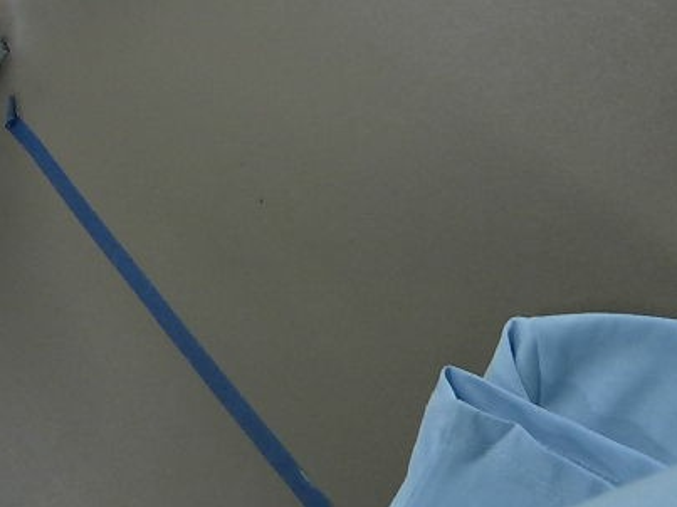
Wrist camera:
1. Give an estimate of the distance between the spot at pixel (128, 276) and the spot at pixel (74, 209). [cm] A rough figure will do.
5 centimetres
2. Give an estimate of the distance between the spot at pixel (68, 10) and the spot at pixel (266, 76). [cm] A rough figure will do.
14 centimetres
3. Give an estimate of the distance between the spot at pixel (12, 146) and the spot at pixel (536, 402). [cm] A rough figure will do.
32 centimetres
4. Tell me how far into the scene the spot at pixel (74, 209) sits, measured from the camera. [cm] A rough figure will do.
41 centimetres
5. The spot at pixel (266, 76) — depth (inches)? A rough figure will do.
14 inches
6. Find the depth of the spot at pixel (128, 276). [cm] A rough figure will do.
39 centimetres
